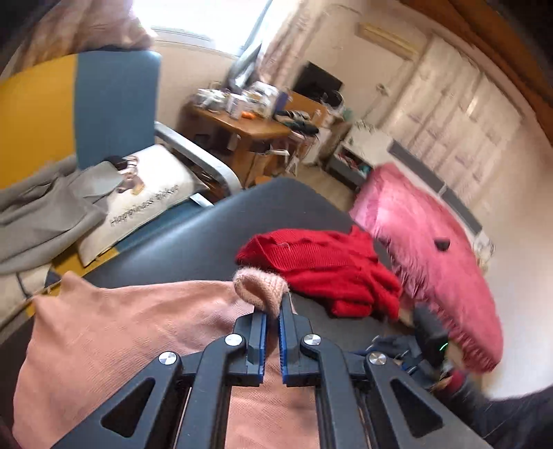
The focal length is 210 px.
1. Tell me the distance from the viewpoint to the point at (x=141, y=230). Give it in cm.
60.3 centimetres
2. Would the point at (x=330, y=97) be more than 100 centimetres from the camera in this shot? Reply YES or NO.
YES
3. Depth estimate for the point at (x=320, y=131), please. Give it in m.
2.045 metres
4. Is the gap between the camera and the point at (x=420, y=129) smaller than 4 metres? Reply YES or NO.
YES
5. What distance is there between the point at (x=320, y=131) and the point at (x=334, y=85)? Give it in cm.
75.2 centimetres
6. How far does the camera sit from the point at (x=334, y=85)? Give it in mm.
2020 millimetres
